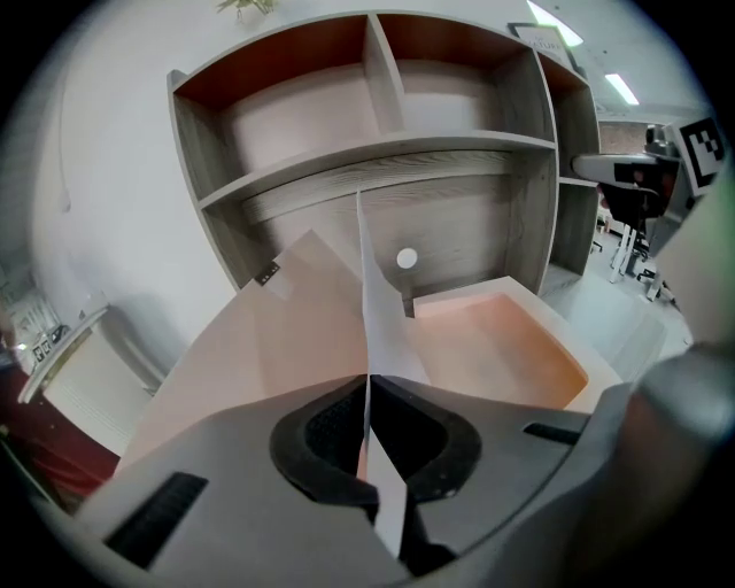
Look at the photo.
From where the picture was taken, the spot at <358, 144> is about 16.9cm away.
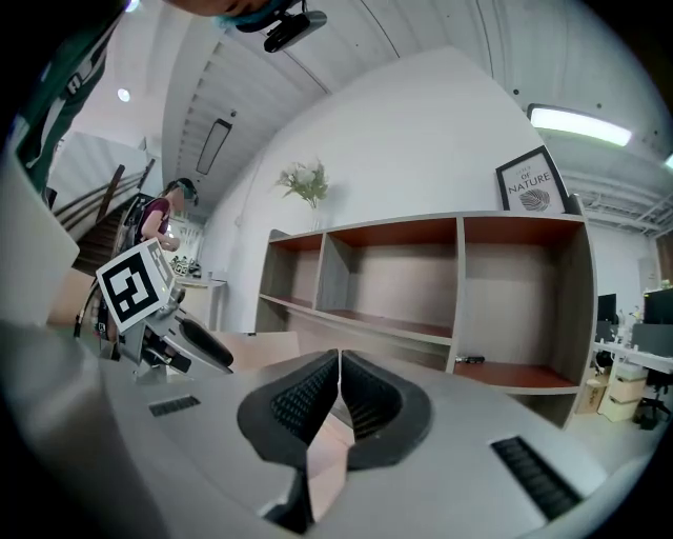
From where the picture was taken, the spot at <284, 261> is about 63.9cm away.
